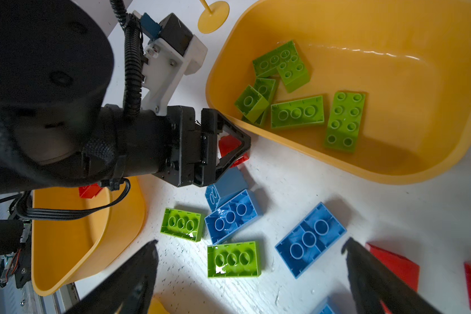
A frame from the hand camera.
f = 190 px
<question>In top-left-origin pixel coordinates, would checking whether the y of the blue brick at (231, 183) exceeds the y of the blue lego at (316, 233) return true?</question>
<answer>no</answer>
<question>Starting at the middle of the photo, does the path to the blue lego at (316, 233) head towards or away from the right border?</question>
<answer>towards</answer>
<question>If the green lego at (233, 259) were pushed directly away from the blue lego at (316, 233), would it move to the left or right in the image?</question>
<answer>left</answer>
